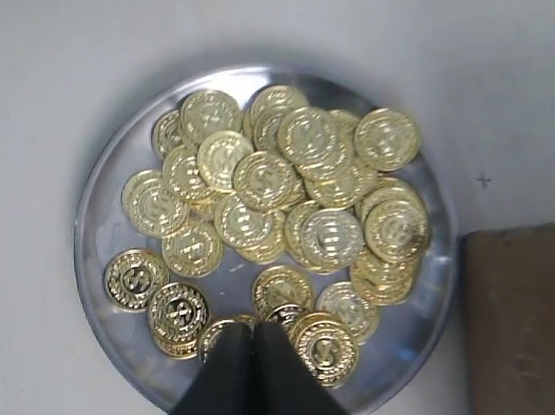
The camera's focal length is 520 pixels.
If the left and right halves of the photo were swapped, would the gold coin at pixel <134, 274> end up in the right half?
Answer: Yes.
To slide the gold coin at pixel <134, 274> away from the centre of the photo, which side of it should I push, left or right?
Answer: Right.
